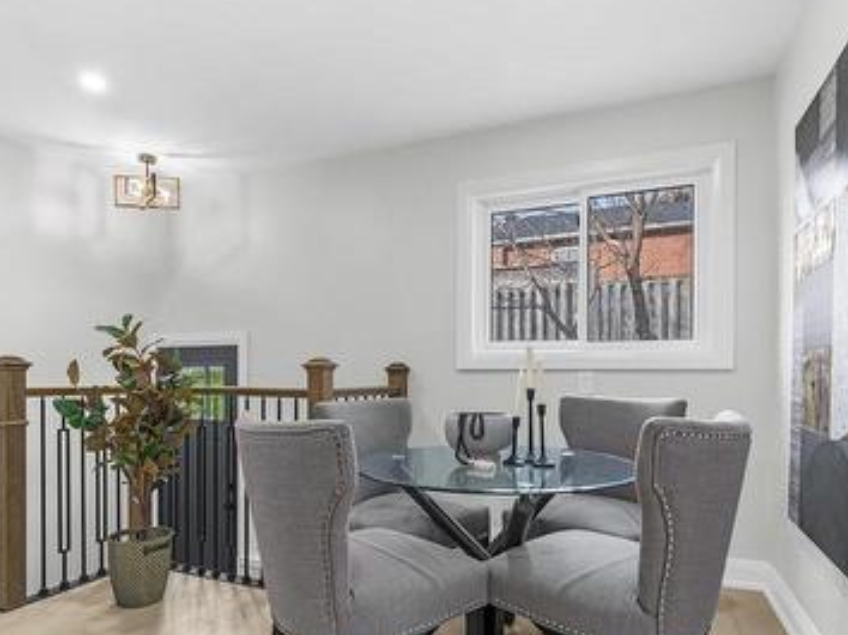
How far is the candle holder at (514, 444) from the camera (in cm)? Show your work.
Endpoints: (512, 416), (512, 466)
Physical size ≈ 18.1 cm
Size in pixels = 466 − 416 = 50 px
Focal length ≈ 600 px
Distance from the camera = focal length × physical size ÷ size in pixels = 600 × 18.1 ÷ 50 = 217.2 cm
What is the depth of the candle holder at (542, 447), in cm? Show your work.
Endpoints: (545, 404), (543, 467)
Physical size ≈ 23.3 cm
Size in pixels = √((545 − 543)² + (467 − 404)²) = 63 px
Distance from the camera = focal length × physical size ÷ size in pixels = 600 × 23.3 ÷ 63 = 221.9 cm
